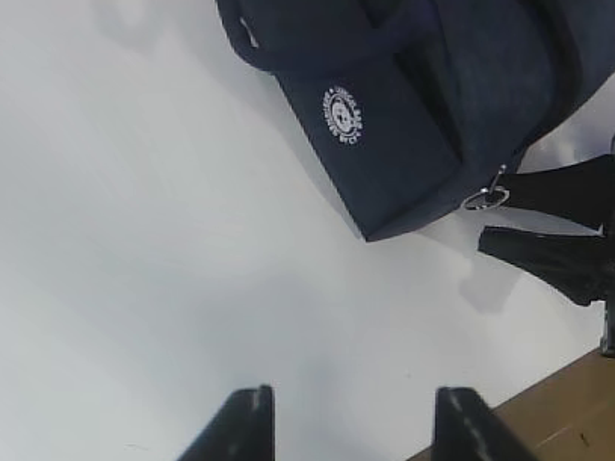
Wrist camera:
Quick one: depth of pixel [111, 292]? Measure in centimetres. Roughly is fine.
around 44cm
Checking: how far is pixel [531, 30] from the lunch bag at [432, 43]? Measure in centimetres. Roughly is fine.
around 4cm
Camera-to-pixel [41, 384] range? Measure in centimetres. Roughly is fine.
around 42cm
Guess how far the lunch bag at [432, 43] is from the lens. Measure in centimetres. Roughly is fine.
around 32cm
